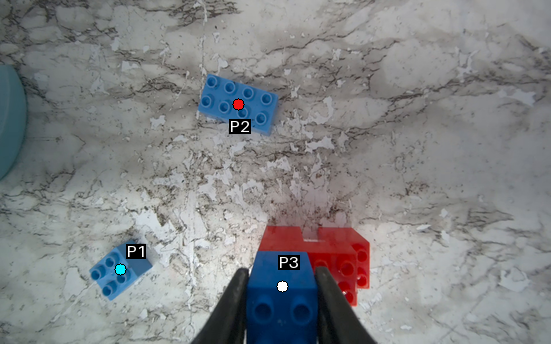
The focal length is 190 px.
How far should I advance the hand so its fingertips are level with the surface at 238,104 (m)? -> 0.108 metres
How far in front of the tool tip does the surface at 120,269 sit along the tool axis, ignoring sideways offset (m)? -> 0.050 metres
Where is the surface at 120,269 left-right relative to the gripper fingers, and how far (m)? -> 0.137 metres left
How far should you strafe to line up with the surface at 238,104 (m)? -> 0.034 metres left
